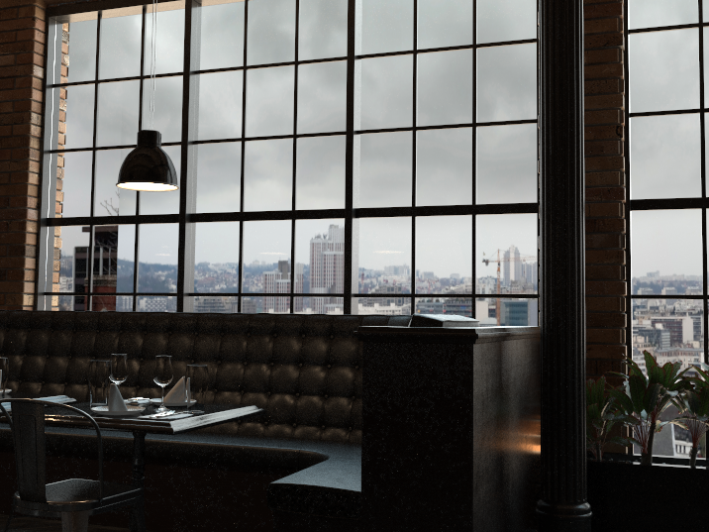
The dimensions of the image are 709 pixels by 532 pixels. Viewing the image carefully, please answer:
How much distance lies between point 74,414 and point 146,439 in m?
1.17

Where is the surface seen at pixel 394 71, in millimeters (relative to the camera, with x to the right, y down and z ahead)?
(261, -1269, 5726)

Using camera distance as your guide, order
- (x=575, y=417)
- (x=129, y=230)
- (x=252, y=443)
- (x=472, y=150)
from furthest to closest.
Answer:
1. (x=129, y=230)
2. (x=472, y=150)
3. (x=252, y=443)
4. (x=575, y=417)

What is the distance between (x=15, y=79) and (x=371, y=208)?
295 centimetres

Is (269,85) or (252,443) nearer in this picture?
(252,443)

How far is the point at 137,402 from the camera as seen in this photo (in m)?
4.22

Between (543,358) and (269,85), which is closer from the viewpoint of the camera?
(543,358)

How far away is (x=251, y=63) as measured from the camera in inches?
239

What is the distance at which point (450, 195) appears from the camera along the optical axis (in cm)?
555

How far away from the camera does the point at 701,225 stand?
16.6 ft

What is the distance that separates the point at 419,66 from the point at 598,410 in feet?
8.05

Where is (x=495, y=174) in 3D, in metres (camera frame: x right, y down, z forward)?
(0.88, -0.57, 5.47)

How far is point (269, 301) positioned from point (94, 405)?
77.0 inches

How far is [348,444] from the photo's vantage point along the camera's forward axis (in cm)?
475

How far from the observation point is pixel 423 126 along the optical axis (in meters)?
5.63

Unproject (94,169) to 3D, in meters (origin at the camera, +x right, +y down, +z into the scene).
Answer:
(-1.92, -0.71, 6.43)

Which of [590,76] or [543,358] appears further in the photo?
[590,76]

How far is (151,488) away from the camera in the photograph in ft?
15.9

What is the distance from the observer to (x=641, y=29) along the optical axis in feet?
17.1

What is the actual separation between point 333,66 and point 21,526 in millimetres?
3419

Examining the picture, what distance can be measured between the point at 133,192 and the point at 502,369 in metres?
3.49

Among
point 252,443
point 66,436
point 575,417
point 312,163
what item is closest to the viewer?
point 575,417

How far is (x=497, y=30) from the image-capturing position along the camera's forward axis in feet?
18.1
